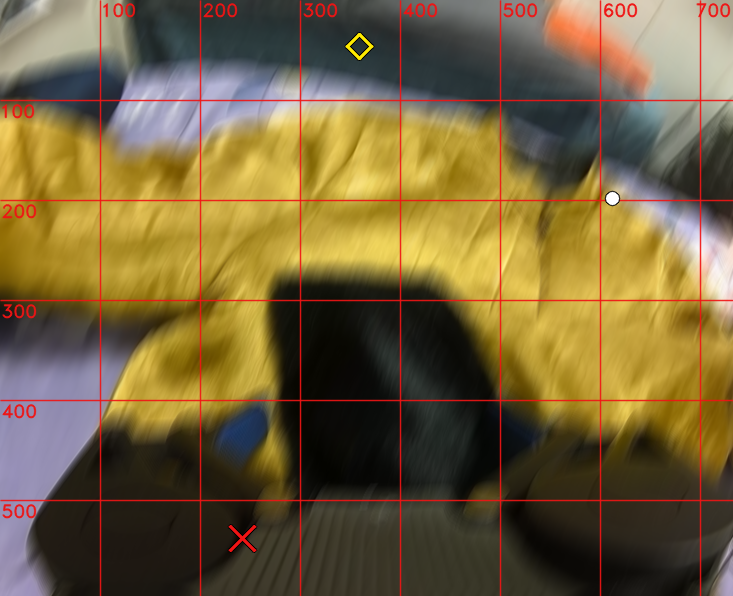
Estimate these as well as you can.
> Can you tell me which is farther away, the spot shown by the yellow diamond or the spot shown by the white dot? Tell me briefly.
Probably the spot shown by the yellow diamond.
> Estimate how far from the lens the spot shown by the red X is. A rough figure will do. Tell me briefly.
About 5 centimetres.
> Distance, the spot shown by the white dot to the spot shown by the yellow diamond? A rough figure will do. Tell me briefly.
About 63 centimetres, straight-line.
